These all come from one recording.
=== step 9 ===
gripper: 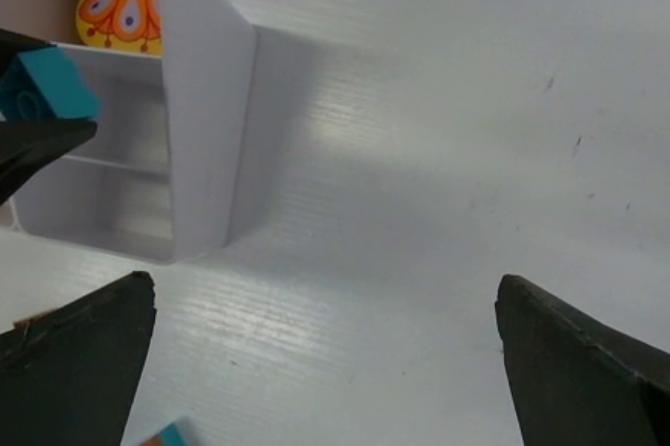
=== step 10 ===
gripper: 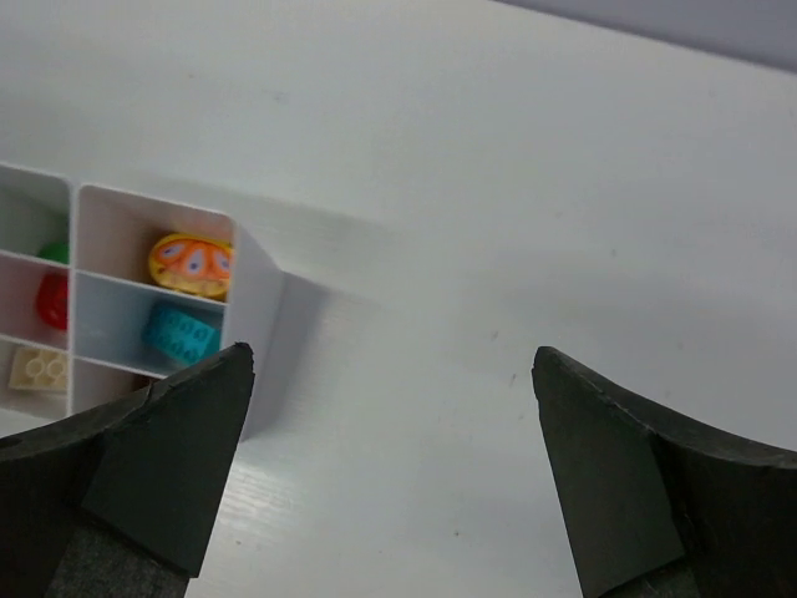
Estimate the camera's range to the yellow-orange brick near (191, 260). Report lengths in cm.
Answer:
33.3
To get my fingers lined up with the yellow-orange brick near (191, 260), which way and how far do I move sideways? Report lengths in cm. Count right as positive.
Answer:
-14.4
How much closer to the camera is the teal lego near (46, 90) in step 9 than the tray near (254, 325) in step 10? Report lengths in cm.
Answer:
10.8
